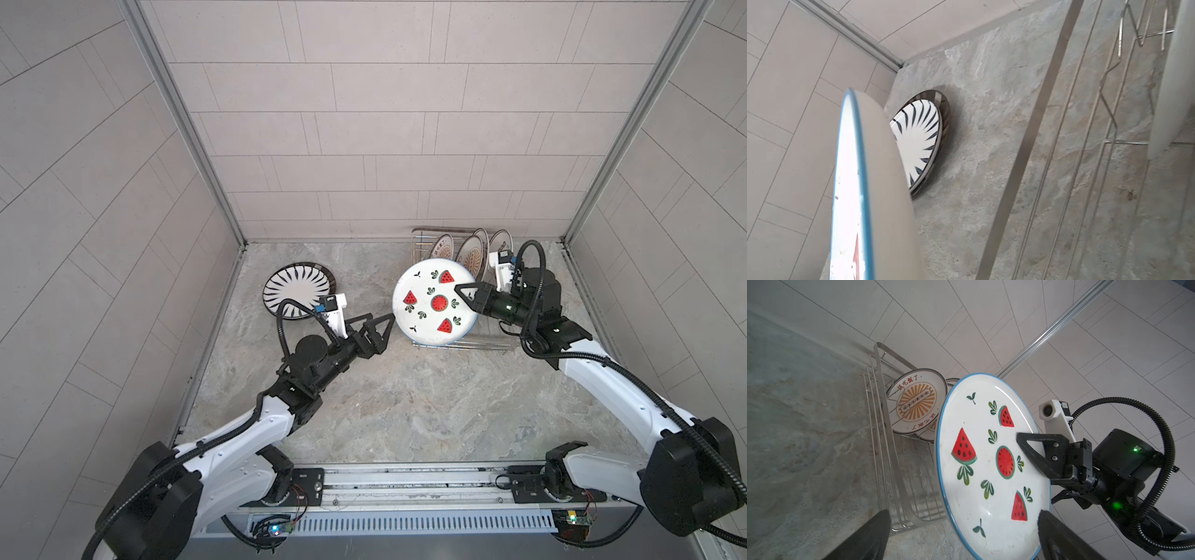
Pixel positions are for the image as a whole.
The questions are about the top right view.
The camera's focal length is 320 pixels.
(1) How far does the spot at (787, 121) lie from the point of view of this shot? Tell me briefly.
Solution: 27.1 inches.
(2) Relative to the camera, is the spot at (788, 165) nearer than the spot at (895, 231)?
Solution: no
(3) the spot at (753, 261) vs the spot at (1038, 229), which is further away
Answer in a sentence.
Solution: The spot at (753, 261) is further.
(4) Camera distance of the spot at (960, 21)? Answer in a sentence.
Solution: It's about 26.6 inches away.
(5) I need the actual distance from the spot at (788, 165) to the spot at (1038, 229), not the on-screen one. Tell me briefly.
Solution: Close to 23.4 inches.
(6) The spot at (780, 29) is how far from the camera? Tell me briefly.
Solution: Roughly 26.9 inches.
